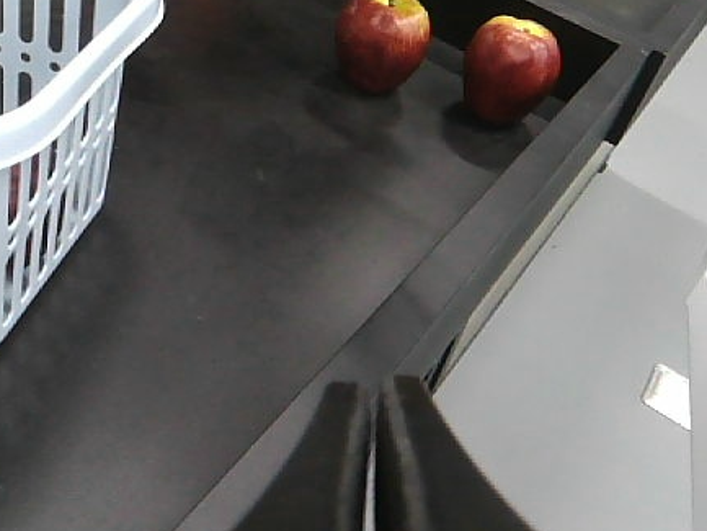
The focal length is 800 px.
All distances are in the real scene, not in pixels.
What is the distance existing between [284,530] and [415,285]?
32.3 cm

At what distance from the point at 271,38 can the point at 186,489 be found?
0.441 m

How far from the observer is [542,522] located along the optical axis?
46.14 inches

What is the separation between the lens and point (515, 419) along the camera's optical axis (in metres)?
1.399

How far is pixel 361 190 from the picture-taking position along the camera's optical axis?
0.572 metres

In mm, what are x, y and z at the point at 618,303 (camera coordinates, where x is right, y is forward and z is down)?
(542, 1629, 77)

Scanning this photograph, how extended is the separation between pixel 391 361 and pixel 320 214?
7.93 inches

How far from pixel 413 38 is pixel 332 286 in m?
0.233

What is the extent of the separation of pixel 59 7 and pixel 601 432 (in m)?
1.221

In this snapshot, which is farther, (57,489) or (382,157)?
(382,157)

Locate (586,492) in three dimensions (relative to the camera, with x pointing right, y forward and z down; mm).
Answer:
(384, 1325, 371)

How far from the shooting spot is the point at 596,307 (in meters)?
1.609

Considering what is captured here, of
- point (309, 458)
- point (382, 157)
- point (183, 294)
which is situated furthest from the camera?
point (382, 157)

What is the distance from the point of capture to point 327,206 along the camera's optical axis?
549mm

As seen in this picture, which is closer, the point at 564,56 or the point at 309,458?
the point at 309,458

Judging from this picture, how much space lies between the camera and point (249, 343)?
446 mm

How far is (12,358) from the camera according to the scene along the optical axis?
1.334 feet

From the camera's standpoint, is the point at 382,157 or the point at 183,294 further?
the point at 382,157

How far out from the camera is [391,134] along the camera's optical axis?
0.631m

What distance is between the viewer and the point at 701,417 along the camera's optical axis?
0.420 meters

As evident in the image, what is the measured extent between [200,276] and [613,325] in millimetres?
1267

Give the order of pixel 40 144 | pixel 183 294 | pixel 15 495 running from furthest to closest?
pixel 183 294 > pixel 15 495 > pixel 40 144

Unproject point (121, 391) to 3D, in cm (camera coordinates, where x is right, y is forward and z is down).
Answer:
(-11.4, 40.7, 6.2)
